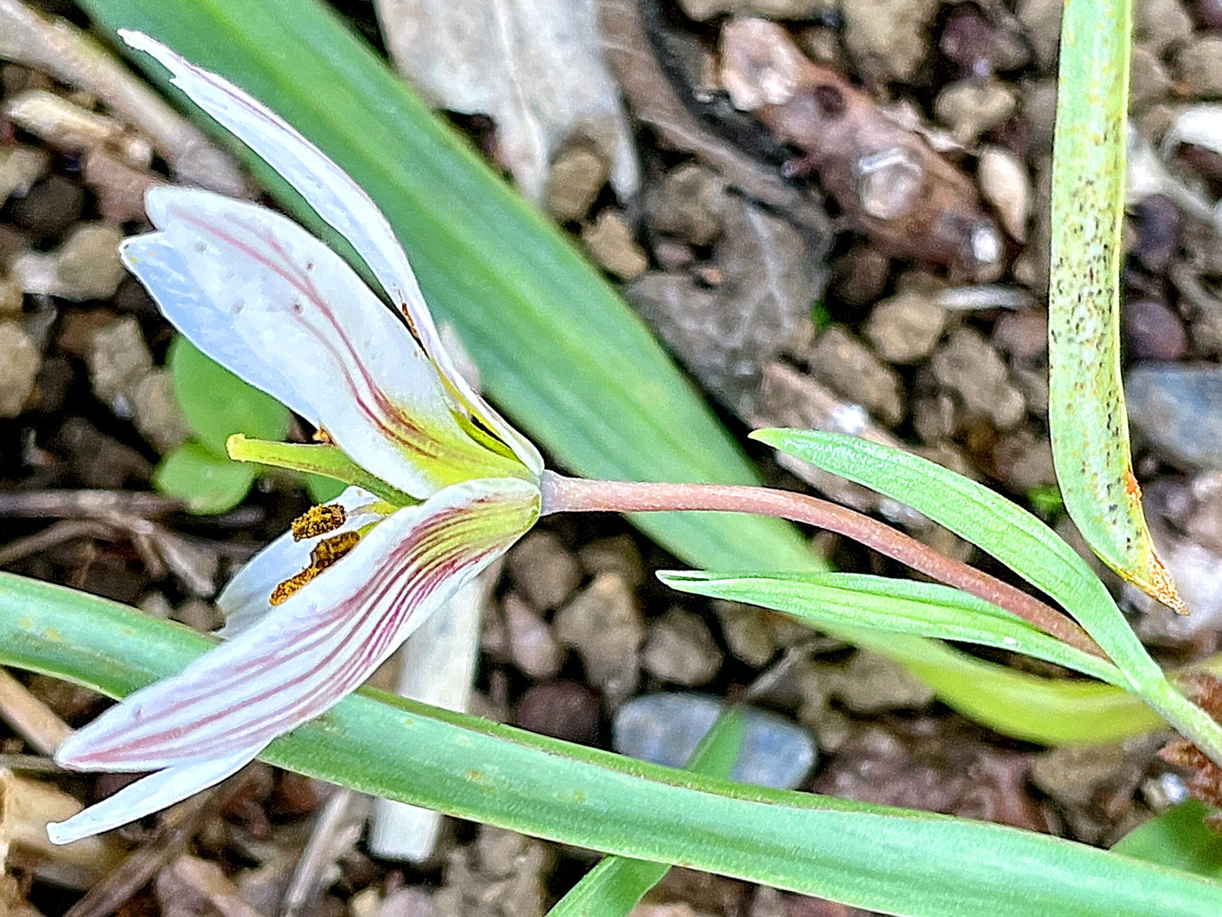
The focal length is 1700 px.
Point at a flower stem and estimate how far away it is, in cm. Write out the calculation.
Pixel: (806, 515)
Edges: (548, 471), (1105, 657)
Size in pixels = sqrt((1105 - 548)^2 + (657 - 471)^2) = 587 px
Real size: about 2.3 cm
Depth = focal length * real size / size in pixels = 1700 * 2.3 / 587 = 6.7 cm
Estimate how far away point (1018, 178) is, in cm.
9.1
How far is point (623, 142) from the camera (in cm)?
9.4
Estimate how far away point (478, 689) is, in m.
0.093
